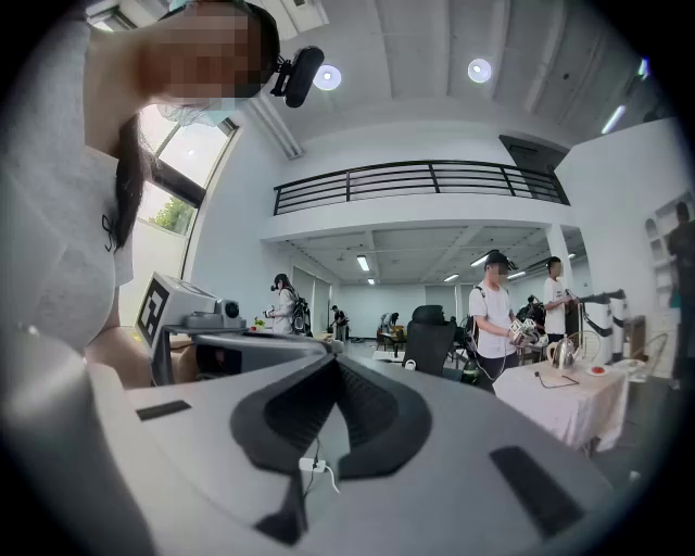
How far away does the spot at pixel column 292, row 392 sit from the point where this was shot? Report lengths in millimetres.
approximately 71 millimetres
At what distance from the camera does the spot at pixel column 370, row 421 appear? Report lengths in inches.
approximately 3 inches
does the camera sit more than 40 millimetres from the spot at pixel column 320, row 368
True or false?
true
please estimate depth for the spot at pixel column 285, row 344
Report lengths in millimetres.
approximately 123 millimetres
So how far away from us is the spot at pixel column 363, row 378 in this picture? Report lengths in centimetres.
approximately 8 centimetres
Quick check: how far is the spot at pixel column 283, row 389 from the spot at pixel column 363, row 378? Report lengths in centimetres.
approximately 4 centimetres
